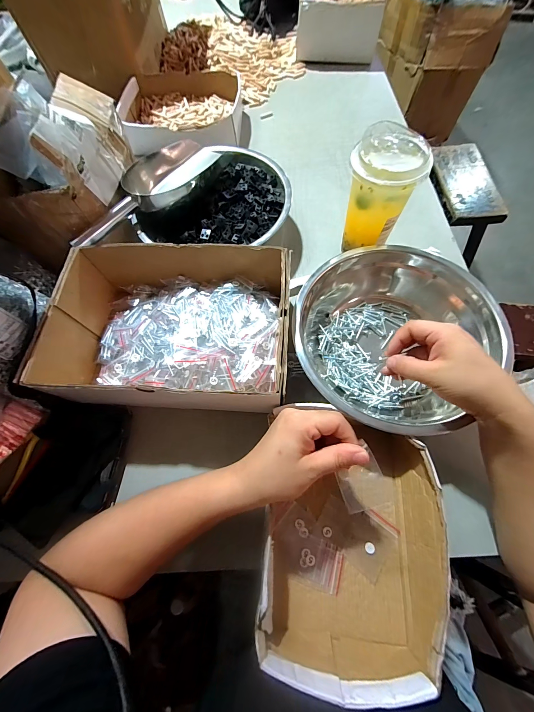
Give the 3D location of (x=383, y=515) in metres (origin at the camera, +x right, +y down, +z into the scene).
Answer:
(0.135, 0.185, 0.320)

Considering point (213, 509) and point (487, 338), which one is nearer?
point (213, 509)

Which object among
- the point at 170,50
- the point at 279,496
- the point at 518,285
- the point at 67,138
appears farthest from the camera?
the point at 518,285

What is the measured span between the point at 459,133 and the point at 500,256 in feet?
2.938

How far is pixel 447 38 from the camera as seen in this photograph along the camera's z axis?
90.8 centimetres

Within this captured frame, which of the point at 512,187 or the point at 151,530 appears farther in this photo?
the point at 512,187

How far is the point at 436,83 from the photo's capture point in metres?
1.012

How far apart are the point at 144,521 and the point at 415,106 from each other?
1532 millimetres

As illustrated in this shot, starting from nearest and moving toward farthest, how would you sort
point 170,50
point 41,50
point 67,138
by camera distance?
1. point 67,138
2. point 41,50
3. point 170,50

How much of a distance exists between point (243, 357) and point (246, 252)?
0.477 feet

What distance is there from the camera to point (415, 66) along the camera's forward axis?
964 mm

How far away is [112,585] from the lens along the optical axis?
0.237 meters

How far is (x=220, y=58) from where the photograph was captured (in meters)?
0.640

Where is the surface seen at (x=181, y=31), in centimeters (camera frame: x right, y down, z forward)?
(-20.6, -78.4, 67.0)

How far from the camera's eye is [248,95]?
0.638 meters

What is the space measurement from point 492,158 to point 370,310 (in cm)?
200.5

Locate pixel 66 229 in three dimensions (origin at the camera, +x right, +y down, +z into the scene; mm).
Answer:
(-280, -176, 388)

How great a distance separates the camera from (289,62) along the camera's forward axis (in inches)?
27.25

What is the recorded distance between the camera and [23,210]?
1.135ft

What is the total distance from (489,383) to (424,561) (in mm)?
191

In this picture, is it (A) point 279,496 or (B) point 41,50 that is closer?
(A) point 279,496

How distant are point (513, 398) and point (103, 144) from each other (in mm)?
567

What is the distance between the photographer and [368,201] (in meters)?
0.356
